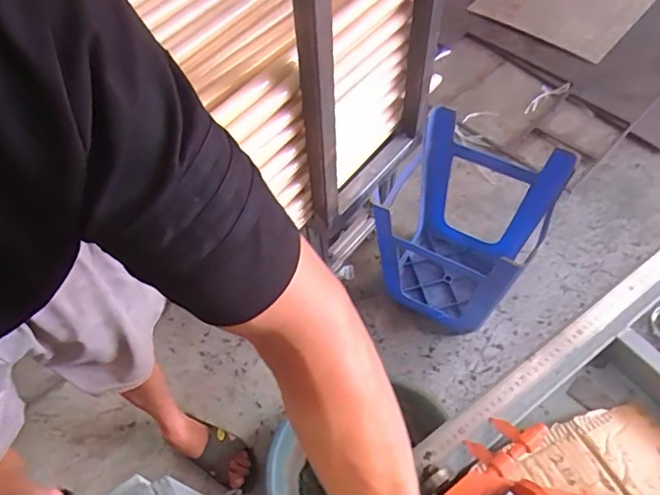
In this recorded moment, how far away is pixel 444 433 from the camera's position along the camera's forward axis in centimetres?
59.0

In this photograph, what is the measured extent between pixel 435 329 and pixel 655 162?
88.4 cm

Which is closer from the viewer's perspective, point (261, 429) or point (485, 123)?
point (261, 429)

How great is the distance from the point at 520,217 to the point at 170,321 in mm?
920

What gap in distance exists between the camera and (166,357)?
1.32 metres

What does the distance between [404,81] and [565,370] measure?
646 mm

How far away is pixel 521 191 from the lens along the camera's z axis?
1.50m

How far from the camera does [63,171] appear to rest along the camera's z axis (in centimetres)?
21.6

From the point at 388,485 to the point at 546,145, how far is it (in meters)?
1.44

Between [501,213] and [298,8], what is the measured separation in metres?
1.05

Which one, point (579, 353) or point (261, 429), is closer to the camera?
point (579, 353)

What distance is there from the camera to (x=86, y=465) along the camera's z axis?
1212mm

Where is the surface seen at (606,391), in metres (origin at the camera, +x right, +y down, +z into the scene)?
(0.346, 0.180, 0.648)

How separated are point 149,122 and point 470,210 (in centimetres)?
136.4

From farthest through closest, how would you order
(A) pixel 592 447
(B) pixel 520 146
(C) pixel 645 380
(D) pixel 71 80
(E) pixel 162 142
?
1. (B) pixel 520 146
2. (C) pixel 645 380
3. (A) pixel 592 447
4. (E) pixel 162 142
5. (D) pixel 71 80

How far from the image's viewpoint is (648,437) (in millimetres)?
601

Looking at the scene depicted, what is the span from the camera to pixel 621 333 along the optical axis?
634mm

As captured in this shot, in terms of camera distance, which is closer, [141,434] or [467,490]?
[467,490]

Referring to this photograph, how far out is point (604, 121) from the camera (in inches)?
64.53

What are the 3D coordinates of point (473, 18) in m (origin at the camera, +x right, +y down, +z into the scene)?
(0.511, -0.816, 1.847)

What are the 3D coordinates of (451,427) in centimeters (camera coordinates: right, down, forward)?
(13.8, 20.6, 59.2)

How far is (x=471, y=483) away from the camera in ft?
1.67

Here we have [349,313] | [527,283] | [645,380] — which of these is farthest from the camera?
[527,283]
